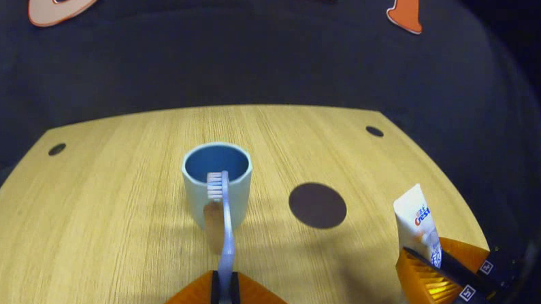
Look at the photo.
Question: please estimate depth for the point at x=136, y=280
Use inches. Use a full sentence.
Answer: The range from the camera to the point at x=136, y=280 is 8.1 inches.

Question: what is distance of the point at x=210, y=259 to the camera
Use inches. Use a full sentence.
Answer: The camera depth at the point at x=210, y=259 is 10.3 inches.

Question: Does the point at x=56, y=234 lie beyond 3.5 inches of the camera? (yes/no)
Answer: Yes.

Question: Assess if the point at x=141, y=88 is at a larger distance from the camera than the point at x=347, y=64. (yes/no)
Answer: No.

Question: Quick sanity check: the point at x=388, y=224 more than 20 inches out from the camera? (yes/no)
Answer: No.

